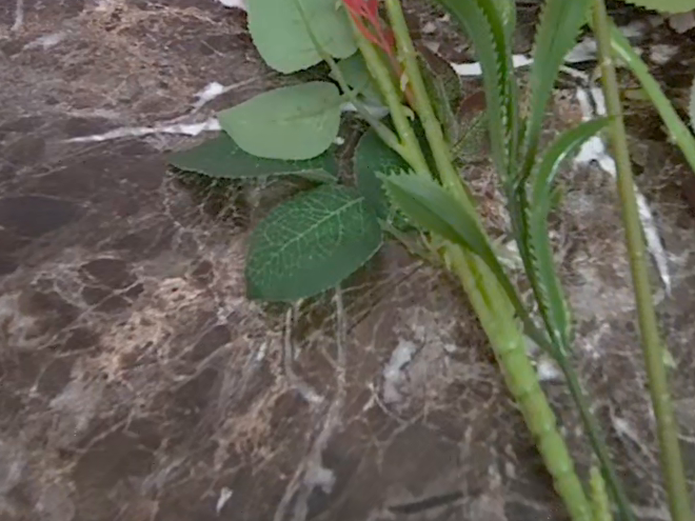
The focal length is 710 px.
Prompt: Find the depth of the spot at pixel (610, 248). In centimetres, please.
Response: Somewhere near 19.4cm.

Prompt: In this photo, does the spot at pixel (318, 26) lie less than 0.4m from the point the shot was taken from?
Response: yes

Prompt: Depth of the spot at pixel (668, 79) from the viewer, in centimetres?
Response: Around 22.3cm.

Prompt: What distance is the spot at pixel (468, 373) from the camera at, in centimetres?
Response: Around 18.1cm.

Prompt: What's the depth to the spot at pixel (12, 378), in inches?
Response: I'd estimate 7.6in.

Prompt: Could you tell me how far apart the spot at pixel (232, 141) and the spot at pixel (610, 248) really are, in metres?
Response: I get 0.118m.

